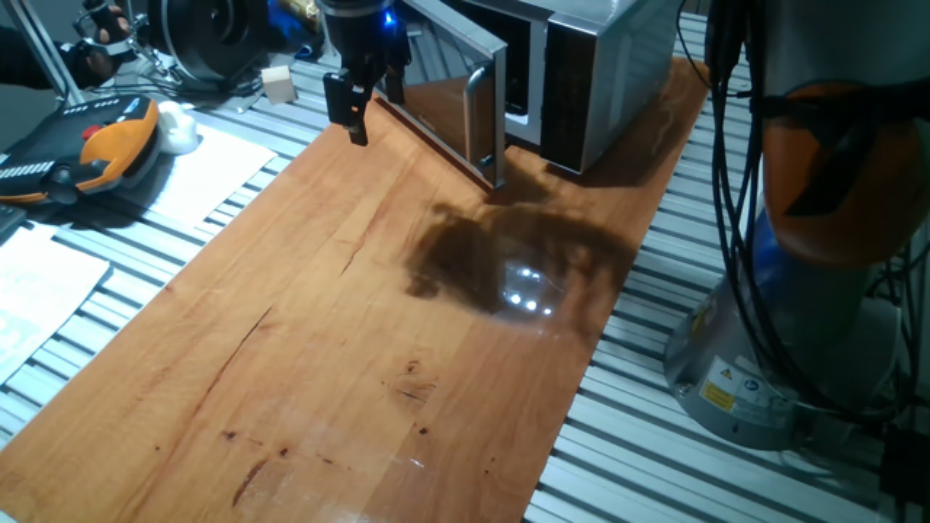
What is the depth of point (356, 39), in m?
0.711
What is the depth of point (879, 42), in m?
0.442
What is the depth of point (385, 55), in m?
0.767
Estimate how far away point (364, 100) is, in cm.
76.2
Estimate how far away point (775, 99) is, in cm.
49.7
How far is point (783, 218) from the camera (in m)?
0.517
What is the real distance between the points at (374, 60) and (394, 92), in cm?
9.1
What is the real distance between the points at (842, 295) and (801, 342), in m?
0.140
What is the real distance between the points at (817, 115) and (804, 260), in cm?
11.4
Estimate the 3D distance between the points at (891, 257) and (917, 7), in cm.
17.4
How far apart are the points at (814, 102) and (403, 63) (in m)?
0.502
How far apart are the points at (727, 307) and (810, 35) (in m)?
0.316
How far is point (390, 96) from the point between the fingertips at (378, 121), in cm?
4.4
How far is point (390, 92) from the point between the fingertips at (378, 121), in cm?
4.5
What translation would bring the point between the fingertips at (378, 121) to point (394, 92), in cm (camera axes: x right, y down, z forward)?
1.9, -4.0, 1.2
